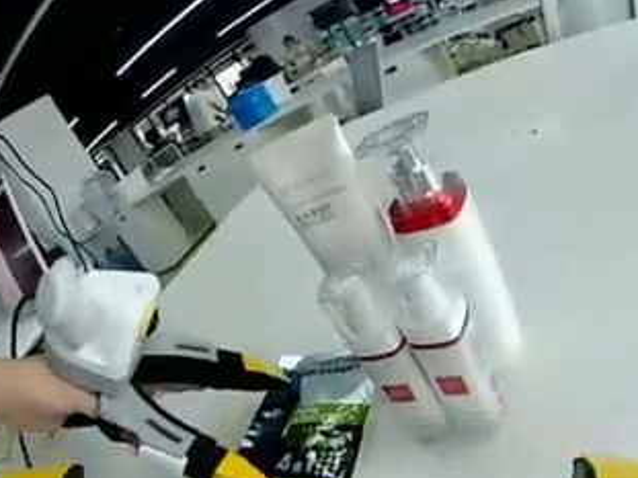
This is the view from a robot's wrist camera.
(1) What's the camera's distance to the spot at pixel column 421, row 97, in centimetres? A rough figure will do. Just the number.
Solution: 103
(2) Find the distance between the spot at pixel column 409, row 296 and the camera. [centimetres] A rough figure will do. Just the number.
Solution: 19
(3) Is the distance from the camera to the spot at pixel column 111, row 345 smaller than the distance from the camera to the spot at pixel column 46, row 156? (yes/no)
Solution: Yes.
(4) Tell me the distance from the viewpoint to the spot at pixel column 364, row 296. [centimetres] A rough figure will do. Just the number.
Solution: 20
